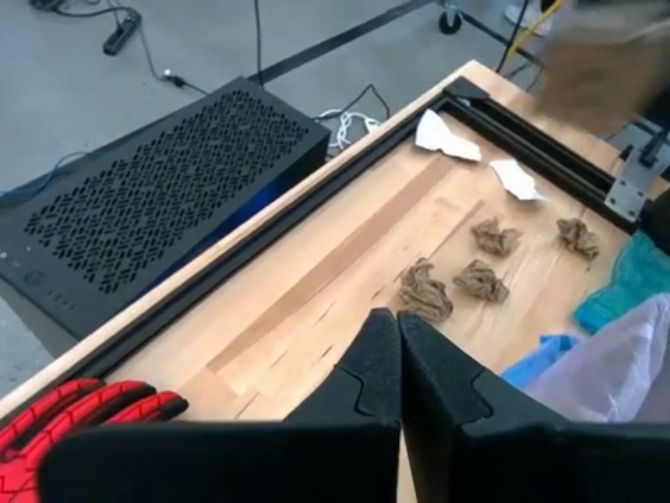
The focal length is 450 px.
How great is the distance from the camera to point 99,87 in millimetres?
1735

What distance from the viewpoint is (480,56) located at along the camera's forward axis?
7.864 feet

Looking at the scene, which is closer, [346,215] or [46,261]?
[346,215]

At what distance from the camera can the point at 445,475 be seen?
0.064 metres

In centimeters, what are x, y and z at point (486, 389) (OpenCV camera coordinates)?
(2.3, 2.1, 6.6)

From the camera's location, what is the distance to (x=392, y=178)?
617mm

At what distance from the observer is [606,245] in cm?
61.9

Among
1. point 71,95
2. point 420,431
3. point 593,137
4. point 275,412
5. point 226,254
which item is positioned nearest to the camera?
point 420,431

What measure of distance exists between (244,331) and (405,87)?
1891mm

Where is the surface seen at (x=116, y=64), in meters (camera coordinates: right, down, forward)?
(-0.861, -0.736, 1.828)

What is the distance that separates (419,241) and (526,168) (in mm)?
253

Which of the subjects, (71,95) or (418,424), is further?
(71,95)

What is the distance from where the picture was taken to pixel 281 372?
1.441ft

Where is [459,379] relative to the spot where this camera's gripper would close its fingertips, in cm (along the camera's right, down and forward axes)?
(0.4, 0.0, -3.9)

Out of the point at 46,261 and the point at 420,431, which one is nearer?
the point at 420,431

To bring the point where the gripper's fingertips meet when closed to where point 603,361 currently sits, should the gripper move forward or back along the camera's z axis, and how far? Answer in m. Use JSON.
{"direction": "forward", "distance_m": 0.142}

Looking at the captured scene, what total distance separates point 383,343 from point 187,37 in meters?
2.267

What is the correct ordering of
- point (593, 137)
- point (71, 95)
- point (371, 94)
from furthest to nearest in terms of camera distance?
point (371, 94) → point (71, 95) → point (593, 137)

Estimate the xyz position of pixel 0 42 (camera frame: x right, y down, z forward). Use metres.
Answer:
(-1.261, -0.789, 1.770)

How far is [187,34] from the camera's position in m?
2.043

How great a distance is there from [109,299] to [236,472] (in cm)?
69.3

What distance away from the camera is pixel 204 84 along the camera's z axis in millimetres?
1866

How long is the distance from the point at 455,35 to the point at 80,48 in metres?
1.838

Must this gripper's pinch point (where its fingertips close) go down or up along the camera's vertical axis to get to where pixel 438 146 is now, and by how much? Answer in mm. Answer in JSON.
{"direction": "up", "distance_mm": 177}

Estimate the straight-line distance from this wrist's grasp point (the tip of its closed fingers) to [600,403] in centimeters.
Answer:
17.7

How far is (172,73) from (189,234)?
1.388m

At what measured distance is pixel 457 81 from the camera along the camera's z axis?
754 mm
